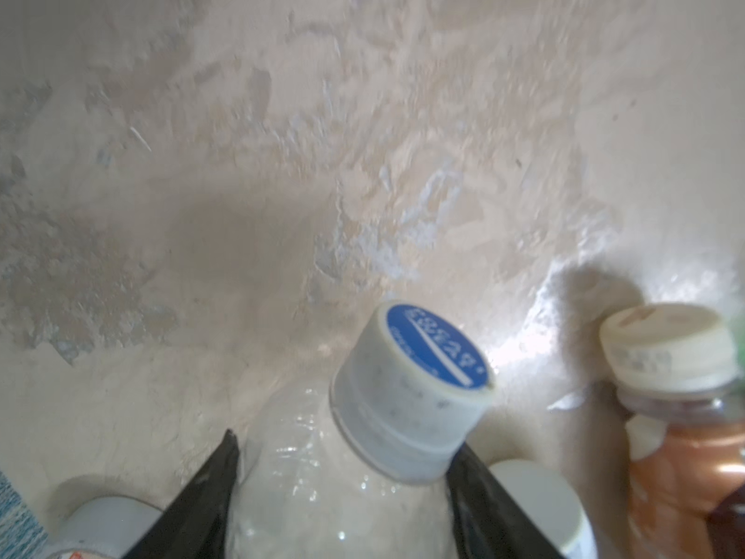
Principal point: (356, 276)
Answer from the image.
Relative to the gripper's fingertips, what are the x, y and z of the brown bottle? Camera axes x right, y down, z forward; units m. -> (0.117, 0.015, 0.003)
